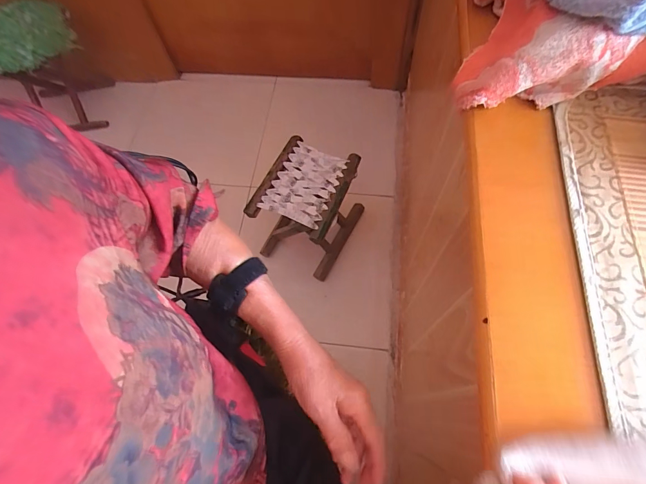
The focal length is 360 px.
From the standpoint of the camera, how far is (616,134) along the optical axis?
0.364 metres

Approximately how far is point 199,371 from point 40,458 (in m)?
0.109

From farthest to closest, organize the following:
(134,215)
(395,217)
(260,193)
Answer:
(395,217) > (260,193) > (134,215)

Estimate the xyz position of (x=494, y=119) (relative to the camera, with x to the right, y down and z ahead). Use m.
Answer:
(0.182, -0.130, 0.384)

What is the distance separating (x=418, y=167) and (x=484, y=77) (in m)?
0.693

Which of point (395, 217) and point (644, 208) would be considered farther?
point (395, 217)

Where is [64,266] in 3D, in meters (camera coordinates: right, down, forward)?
(-0.131, 0.013, 0.184)

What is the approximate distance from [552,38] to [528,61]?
0.084ft

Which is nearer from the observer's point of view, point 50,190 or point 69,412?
point 69,412

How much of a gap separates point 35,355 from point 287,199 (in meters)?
0.774

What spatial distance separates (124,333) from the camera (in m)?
0.200

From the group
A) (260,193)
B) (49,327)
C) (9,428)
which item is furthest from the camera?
(260,193)

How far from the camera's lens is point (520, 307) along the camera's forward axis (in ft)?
0.989

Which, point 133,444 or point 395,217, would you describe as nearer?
point 133,444

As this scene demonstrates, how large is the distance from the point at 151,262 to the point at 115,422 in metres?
0.163

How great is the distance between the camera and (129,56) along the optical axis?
1.303 metres

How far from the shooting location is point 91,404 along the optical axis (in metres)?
0.168

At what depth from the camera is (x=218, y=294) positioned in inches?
13.84

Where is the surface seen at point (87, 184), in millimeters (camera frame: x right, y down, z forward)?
(-135, -33, 208)

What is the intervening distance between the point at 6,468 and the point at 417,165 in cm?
106.9

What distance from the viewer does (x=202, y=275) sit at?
0.357 meters

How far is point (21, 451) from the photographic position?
5.50 inches

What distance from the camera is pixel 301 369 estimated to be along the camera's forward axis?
328 mm
